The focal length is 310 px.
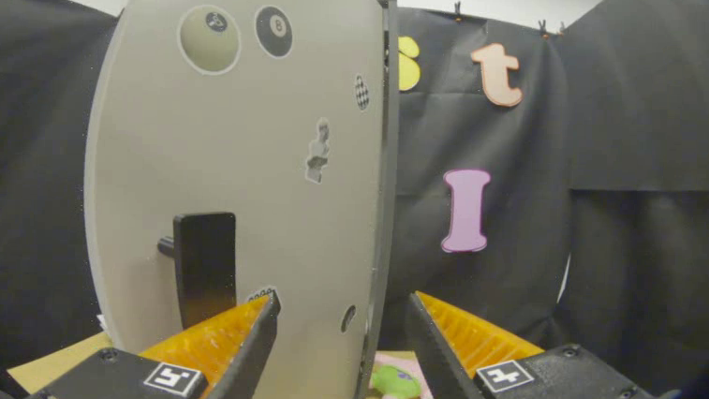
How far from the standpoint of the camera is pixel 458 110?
96.2cm

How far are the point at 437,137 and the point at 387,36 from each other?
608 millimetres

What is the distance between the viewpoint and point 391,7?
396mm

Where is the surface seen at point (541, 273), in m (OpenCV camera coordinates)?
(0.687, 0.314, 0.942)

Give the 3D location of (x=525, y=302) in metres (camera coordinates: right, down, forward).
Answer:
(0.640, 0.440, 0.951)

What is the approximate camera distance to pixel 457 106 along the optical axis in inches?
37.90

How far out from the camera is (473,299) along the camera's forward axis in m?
0.969

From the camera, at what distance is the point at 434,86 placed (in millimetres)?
967

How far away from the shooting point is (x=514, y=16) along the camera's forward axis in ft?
3.179

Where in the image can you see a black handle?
(205, 266)

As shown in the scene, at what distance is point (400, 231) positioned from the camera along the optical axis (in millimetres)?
979

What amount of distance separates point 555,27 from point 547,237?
106.2 cm

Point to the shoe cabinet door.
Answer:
(247, 149)

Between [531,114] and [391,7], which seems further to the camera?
[531,114]

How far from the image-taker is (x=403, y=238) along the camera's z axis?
0.979m

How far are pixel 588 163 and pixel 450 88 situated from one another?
22.99 inches

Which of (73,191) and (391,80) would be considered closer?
(391,80)

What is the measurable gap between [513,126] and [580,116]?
0.963 feet
